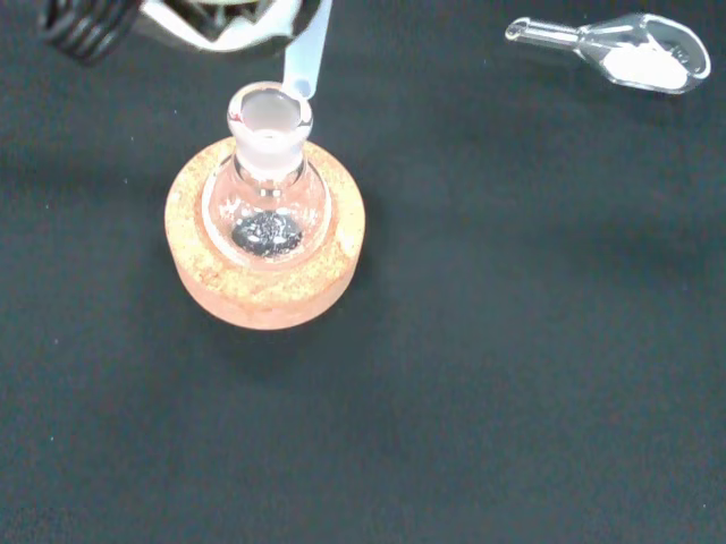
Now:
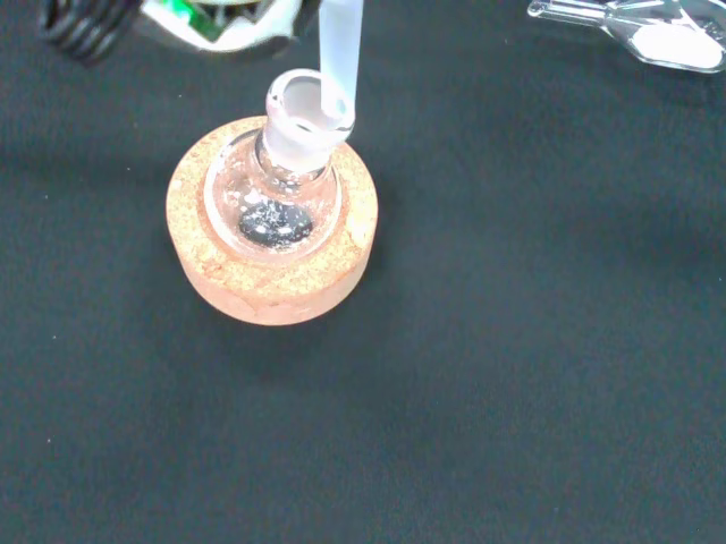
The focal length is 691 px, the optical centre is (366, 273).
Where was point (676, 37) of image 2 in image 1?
[644, 60]
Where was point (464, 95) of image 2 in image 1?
[445, 113]
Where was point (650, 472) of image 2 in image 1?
[619, 466]
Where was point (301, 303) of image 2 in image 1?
[293, 308]
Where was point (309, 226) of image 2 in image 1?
[300, 236]
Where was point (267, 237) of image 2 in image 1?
[261, 247]
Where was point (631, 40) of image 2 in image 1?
[602, 62]
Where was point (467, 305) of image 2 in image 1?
[449, 311]
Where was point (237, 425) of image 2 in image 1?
[232, 424]
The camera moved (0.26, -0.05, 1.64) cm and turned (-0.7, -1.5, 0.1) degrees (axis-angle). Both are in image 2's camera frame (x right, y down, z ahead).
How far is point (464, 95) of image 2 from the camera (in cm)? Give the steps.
Match in image 1: (445, 113)
Lens distortion: small
Corrected for the turn = (445, 113) rotated by (0.7, 1.5, -0.1) degrees = (463, 103)
Shift in y = 103 − 95 = 8 px, too small to triangulate
Estimated depth ≈ 32.7 cm
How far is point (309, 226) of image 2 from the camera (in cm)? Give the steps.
Match in image 1: (300, 236)
Lens distortion: small
Corrected for the turn = (300, 236) rotated by (0.7, 1.5, -0.1) degrees = (318, 228)
Shift in x = 318 − 309 = 9 px, too small to triangulate
Estimated depth ≈ 25.2 cm
